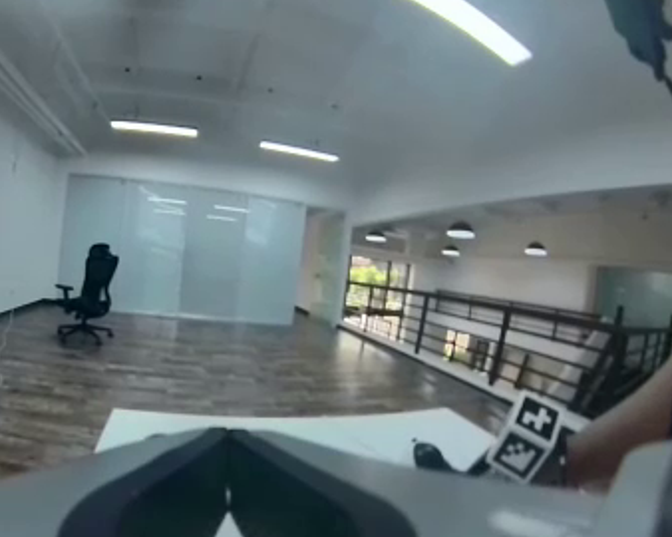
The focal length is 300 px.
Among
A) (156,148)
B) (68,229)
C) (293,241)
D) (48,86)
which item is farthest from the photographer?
(293,241)

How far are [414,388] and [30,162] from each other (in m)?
5.462

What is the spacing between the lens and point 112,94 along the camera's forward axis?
3208mm

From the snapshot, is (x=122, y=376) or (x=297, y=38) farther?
(x=297, y=38)

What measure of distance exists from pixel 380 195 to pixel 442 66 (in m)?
2.348

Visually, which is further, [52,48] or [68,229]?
[68,229]

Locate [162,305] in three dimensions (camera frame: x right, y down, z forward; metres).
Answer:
(-2.718, 0.584, 4.169)

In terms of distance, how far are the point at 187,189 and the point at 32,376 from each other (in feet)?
12.222

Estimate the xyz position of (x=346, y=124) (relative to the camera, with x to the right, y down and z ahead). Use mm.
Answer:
(261, -2218, 4615)

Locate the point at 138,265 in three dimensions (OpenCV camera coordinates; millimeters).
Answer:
(-3046, -84, 3979)

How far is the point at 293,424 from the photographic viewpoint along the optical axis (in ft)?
2.046

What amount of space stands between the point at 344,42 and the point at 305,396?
3.614 m

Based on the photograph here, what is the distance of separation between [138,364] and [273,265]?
3.152 metres

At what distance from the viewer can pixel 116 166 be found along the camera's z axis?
378.7 cm

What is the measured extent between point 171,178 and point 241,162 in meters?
1.227

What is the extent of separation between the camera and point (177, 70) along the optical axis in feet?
10.465

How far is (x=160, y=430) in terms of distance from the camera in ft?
1.473

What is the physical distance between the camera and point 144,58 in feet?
9.176

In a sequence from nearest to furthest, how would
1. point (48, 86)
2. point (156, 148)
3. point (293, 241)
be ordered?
point (48, 86)
point (156, 148)
point (293, 241)

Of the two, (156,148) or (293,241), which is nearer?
(156,148)

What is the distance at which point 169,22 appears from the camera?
2.354 metres

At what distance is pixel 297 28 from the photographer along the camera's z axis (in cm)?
277.5

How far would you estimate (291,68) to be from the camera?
344.2cm
